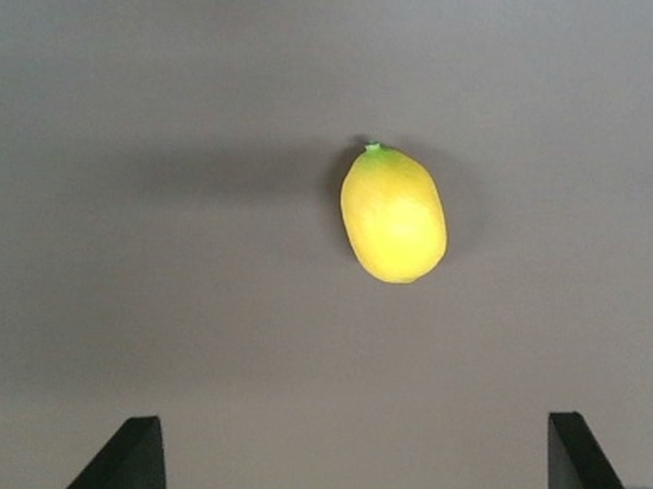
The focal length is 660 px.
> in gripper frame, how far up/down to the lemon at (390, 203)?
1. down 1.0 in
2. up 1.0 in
2.
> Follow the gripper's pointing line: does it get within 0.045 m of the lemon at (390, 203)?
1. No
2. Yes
2.
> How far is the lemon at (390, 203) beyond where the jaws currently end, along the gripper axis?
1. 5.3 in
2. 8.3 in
2.
